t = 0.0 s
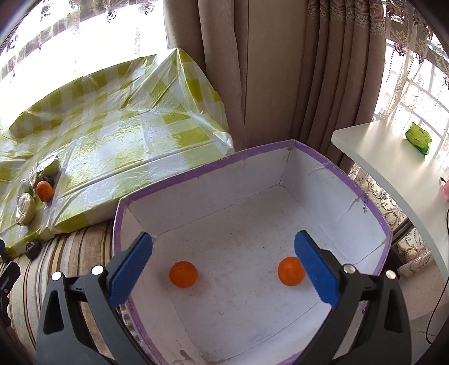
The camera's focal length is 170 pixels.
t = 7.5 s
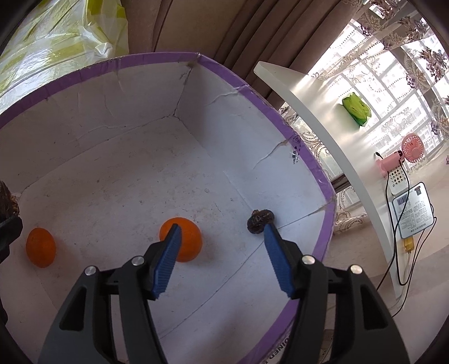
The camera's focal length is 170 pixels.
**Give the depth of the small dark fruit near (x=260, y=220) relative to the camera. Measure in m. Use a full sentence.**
Along the camera's viewing axis, the small dark fruit near (x=260, y=220) is 0.210 meters out.

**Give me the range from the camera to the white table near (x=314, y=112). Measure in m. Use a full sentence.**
Seen from the camera, the white table near (x=314, y=112) lies at a depth of 0.216 meters.

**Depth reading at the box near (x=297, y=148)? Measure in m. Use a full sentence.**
The box near (x=297, y=148) has a depth from the camera of 0.171 meters.

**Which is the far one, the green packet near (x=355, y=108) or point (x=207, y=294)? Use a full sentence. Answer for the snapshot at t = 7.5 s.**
Of the green packet near (x=355, y=108) and point (x=207, y=294), the camera is farther from the green packet near (x=355, y=108).

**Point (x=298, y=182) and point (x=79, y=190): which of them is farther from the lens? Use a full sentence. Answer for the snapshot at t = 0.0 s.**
Depth comparison of point (x=298, y=182) and point (x=79, y=190): the farther is point (x=298, y=182).

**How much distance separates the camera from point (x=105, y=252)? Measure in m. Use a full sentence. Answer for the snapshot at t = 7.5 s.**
Relative to the camera, point (x=105, y=252) sits at a depth of 0.139 meters.

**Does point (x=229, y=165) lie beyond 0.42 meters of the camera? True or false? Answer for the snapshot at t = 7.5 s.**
false

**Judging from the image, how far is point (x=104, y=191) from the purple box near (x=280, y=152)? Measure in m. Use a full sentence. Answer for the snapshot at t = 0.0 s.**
The straight-line distance between point (x=104, y=191) and the purple box near (x=280, y=152) is 0.293 meters.

